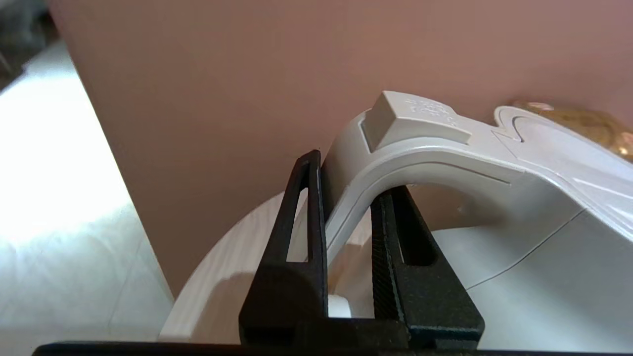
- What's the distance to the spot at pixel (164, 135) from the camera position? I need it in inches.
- Approximately 19 inches.
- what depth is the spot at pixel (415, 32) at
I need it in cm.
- That's 39 centimeters.
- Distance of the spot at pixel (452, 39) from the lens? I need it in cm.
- Its depth is about 39 centimeters.
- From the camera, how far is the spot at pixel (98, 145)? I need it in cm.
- Around 146 centimeters.
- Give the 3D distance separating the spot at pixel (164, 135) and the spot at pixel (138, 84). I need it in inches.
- Around 3 inches, point to point.
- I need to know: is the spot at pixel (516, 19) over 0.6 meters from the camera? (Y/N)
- N
